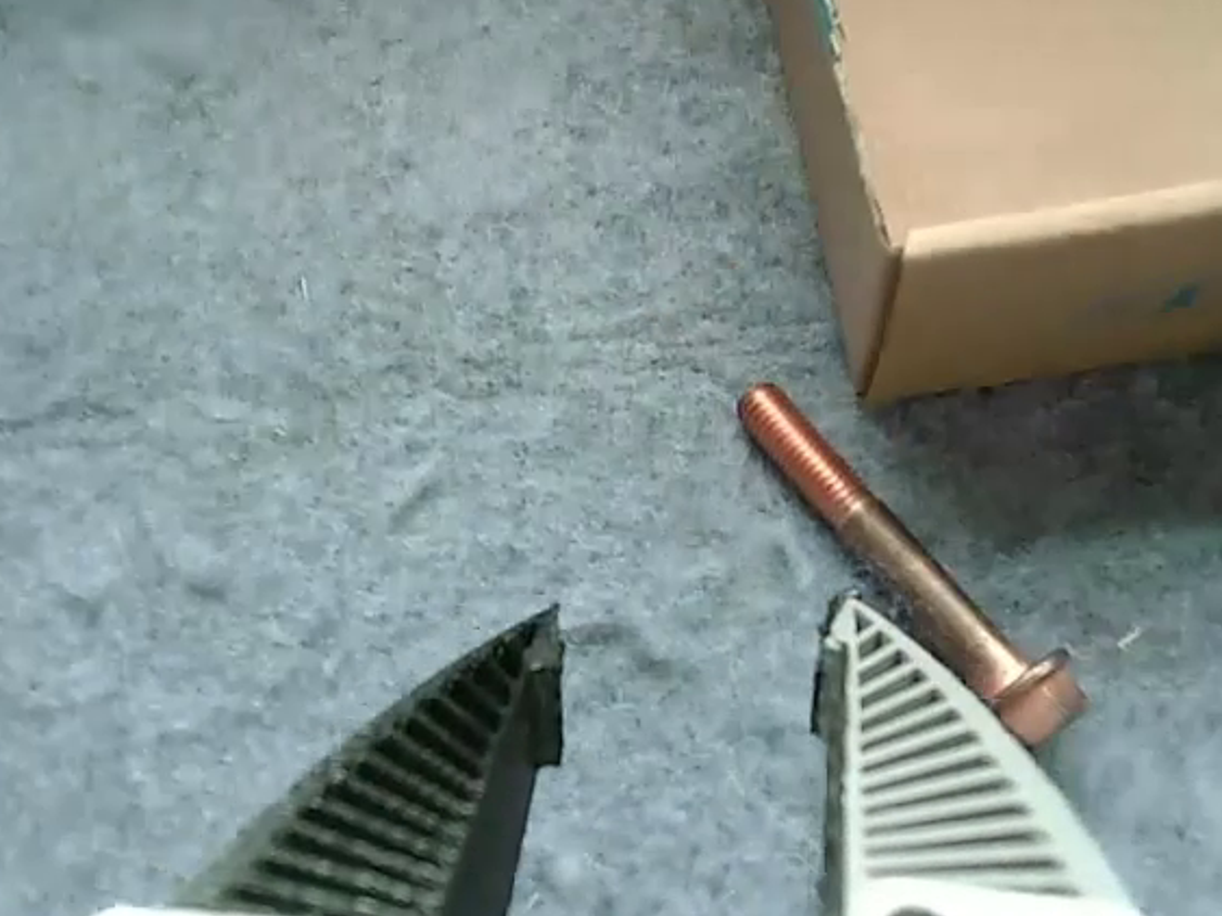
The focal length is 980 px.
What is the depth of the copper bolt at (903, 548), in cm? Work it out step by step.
Real size ≈ 7.4 cm
Endpoints: (754, 388), (1067, 723)
Apparent size = √((1067 - 754)² + (723 - 388)²) = 458 px
Depth = focal length × real size / apparent size = 980 × 7.4 / 458 = 15.8 cm
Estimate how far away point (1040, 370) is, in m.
0.172
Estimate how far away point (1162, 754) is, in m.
0.157
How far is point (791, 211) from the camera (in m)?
0.194
